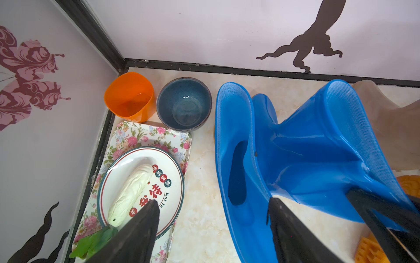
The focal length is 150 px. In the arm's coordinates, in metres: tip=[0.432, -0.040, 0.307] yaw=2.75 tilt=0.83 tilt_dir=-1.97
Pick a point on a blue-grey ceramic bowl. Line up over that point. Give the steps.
Blue-grey ceramic bowl: at (184, 104)
Where the gripper would land: (210, 192)
Error right in the image ≈ -0.076 m
Error up in the image ≈ 0.214 m
Image right, in the arm's axes = (cos(yaw), sin(yaw)) = (cos(2.75), sin(2.75)) = (-0.924, 0.382)
Image up, in the arm's axes = (-sin(yaw), cos(yaw)) = (-0.382, -0.924)
Move = error right · image right + error up · image up = -0.076 · (-0.924, 0.382) + 0.214 · (-0.382, -0.924) = (-0.012, -0.227) m
New position = tip + move = (0.432, -0.040) + (-0.012, -0.227) = (0.420, -0.267) m
Distance to move = √((-0.012)² + (-0.227)²) = 0.227 m
Lined up already (within 0.02 m)? 0.227 ≥ 0.02, so no
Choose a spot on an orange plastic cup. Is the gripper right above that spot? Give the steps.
Orange plastic cup: at (129, 98)
Where the gripper would land: (210, 192)
Error right in the image ≈ -0.229 m
Error up in the image ≈ 0.229 m
Image right, in the arm's axes = (cos(yaw), sin(yaw)) = (cos(2.75), sin(2.75)) = (-0.924, 0.382)
Image up, in the arm's axes = (-sin(yaw), cos(yaw)) = (-0.382, -0.924)
Move = error right · image right + error up · image up = -0.229 · (-0.924, 0.382) + 0.229 · (-0.382, -0.924) = (0.124, -0.299) m
New position = tip + move = (0.432, -0.040) + (0.124, -0.299) = (0.556, -0.339) m
Distance to move = √(0.124² + (-0.299)²) = 0.324 m
Lined up (within 0.02 m)? 0.324 ≥ 0.02, so no
